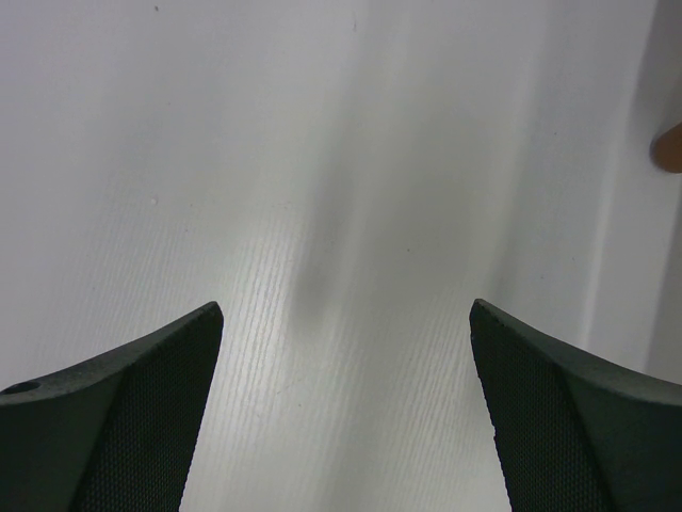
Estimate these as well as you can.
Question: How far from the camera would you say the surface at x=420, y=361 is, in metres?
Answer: Its depth is about 0.290m.

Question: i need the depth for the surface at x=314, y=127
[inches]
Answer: About 11.4in from the camera.

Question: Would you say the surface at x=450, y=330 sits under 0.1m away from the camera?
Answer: nope

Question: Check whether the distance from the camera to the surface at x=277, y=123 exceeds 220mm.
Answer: yep

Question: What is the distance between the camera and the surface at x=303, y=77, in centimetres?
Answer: The depth is 28.9cm.

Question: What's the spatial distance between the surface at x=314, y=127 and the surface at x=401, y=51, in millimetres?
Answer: My estimate is 81mm.

